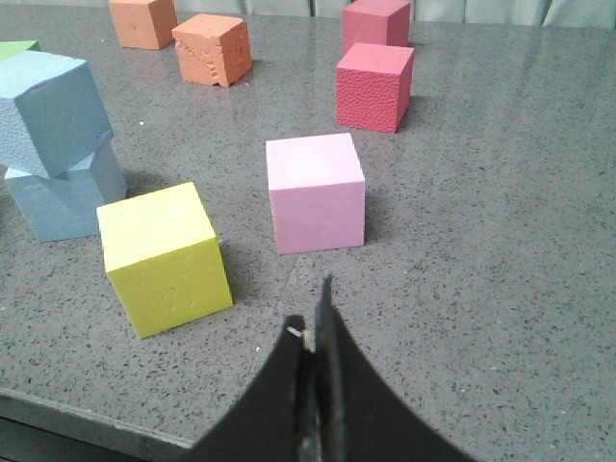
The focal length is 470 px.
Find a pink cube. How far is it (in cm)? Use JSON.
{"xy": [315, 175], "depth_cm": 31.0}
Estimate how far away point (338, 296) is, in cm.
30.8
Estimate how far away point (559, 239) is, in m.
0.339
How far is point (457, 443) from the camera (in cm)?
23.5
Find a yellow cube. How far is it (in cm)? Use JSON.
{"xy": [164, 259], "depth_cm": 26.3}
